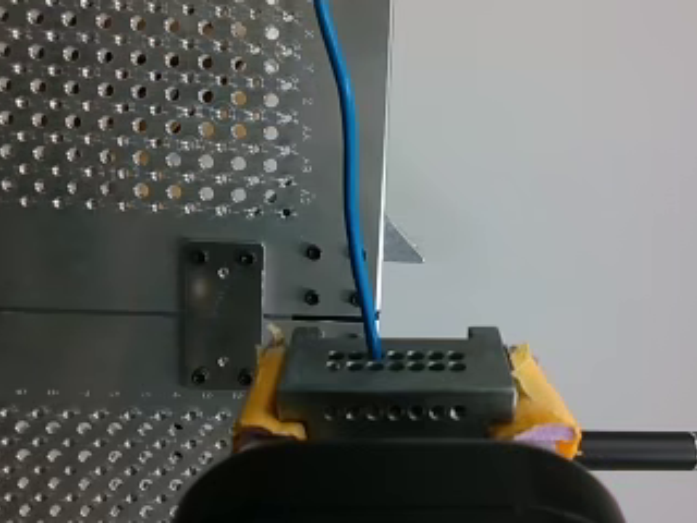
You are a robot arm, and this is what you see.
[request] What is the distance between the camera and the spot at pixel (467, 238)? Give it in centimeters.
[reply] Estimated at 45.7 cm.
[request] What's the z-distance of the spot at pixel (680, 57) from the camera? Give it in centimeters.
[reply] Maybe 43.3 cm.
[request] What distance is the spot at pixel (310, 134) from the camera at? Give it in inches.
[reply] I'd say 16.6 in.
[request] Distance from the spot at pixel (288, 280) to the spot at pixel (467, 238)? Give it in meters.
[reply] I'd say 0.128 m.
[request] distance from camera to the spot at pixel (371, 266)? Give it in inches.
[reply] 17.2 in.
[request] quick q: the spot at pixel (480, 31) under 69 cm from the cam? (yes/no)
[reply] Yes.
